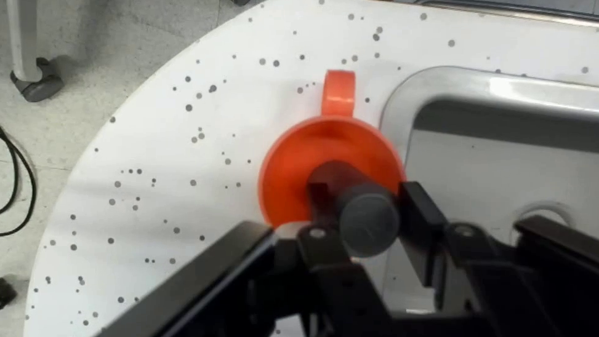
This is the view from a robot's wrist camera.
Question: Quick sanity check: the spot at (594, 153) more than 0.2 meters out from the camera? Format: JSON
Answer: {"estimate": true}

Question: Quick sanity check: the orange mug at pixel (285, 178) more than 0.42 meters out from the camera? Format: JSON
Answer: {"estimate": false}

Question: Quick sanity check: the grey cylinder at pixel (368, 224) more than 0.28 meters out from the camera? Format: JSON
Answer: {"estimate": false}

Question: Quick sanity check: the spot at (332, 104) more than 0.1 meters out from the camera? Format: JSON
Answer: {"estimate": true}

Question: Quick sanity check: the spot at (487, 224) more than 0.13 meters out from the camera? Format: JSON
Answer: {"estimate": true}

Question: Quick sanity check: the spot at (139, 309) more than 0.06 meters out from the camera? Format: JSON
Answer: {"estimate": true}

